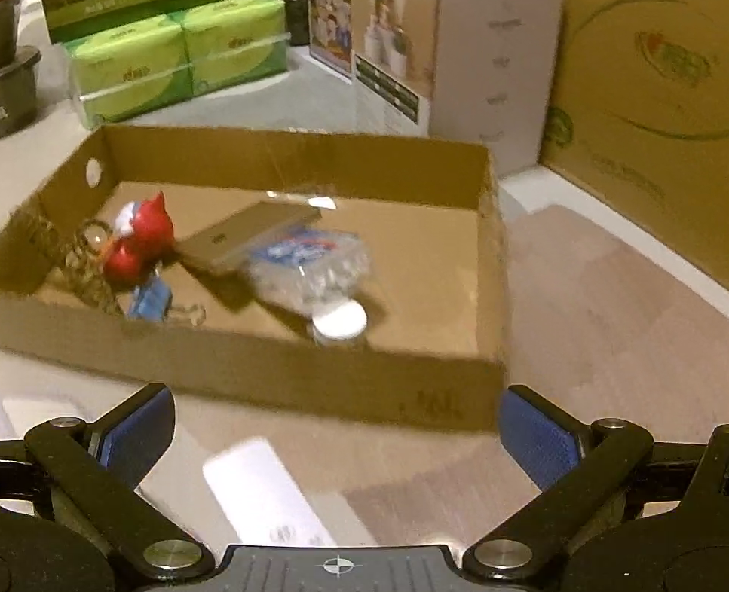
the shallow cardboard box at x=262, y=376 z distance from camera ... 29.5 centimeters
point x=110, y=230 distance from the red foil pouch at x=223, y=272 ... not in the image
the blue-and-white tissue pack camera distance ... 31.8 centimeters
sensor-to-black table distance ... not found
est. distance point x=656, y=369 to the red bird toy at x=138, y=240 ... 36.3 centimeters
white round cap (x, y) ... x=338, y=319
